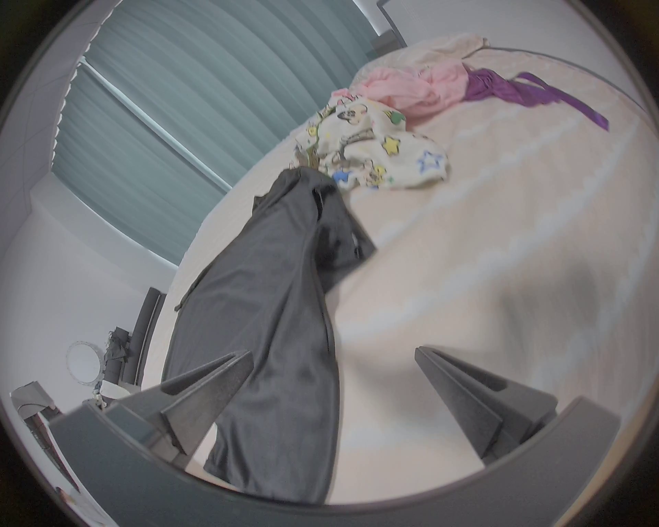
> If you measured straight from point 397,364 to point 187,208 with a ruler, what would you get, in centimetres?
222.5
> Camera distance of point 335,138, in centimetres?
21.9
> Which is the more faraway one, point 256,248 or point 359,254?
point 256,248
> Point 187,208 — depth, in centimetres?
154.6
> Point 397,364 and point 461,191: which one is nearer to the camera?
point 397,364
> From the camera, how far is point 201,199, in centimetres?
151.2
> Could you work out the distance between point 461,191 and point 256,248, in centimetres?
29.8
